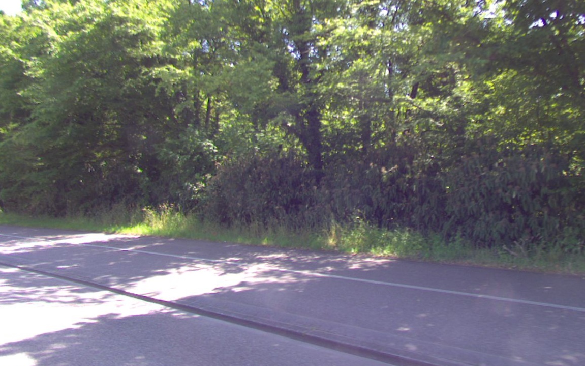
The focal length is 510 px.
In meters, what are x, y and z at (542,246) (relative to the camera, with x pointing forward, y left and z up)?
(9.54, -4.85, -1.20)

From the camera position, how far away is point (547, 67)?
30.8 ft

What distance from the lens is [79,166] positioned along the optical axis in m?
26.9

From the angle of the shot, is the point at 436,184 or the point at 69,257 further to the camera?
the point at 436,184

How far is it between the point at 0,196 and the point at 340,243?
30.5 meters

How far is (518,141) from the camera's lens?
1297 centimetres

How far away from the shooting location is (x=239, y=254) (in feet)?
37.9

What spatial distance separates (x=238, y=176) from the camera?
1656cm

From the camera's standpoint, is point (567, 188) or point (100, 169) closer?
point (567, 188)

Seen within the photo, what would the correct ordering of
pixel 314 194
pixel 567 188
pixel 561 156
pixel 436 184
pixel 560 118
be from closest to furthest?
pixel 567 188
pixel 561 156
pixel 560 118
pixel 436 184
pixel 314 194

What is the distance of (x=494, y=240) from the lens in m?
10.8

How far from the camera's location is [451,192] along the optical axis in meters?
13.0

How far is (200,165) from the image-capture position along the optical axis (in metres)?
21.6

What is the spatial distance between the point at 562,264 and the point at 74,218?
75.5 ft

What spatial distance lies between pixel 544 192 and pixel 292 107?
7.29 m

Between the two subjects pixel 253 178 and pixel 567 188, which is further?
pixel 253 178

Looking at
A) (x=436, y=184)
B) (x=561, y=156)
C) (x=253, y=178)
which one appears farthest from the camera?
(x=253, y=178)

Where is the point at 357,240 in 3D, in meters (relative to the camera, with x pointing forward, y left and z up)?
(12.01, -1.57, -1.31)

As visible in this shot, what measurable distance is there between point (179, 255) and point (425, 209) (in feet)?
19.7

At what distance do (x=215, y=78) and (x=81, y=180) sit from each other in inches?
584

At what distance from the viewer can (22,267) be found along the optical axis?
11568 millimetres

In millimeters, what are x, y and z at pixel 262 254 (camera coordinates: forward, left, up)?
(11381, 655, -1536)

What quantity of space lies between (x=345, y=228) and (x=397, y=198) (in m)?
2.30
